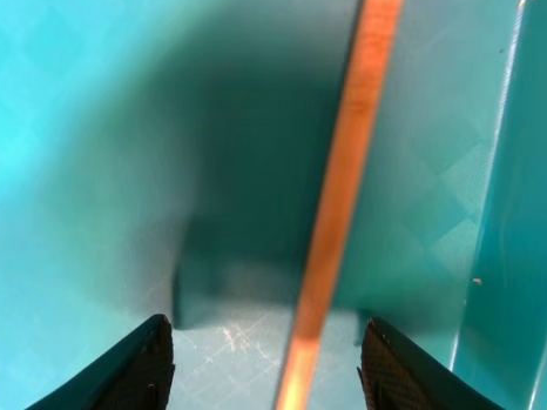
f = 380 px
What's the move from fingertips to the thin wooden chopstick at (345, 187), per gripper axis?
Right by 1.9 cm, up by 3.6 cm, forward by 1.0 cm.
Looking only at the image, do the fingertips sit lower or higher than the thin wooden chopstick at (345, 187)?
Lower.
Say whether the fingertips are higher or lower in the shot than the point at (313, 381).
Higher.
